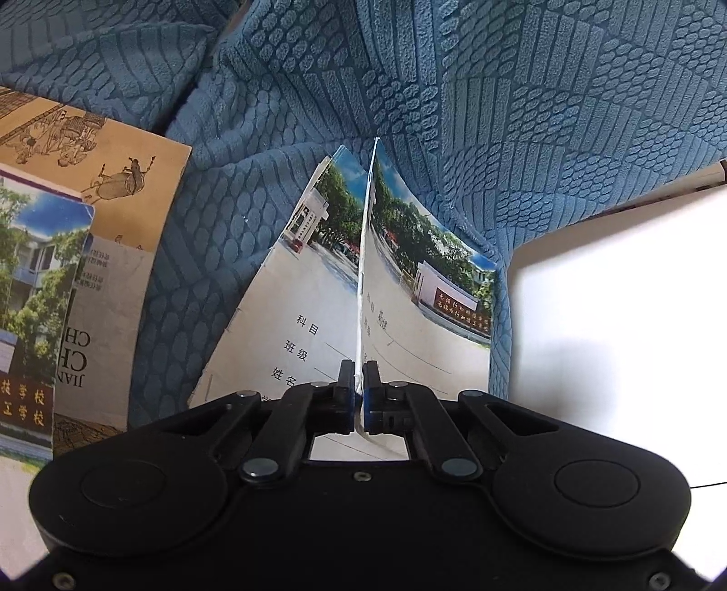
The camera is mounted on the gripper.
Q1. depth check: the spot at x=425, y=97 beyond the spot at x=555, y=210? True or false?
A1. false

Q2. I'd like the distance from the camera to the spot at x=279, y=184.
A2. Estimated at 19.1 centimetres.

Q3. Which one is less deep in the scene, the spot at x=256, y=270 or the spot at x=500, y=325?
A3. The closer one is the spot at x=256, y=270.

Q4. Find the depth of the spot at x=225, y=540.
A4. The spot at x=225, y=540 sits about 3.9 centimetres away.

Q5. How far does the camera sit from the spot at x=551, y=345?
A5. About 38.9 centimetres.

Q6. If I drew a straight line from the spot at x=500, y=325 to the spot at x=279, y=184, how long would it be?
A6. Best guess: 26.8 centimetres.

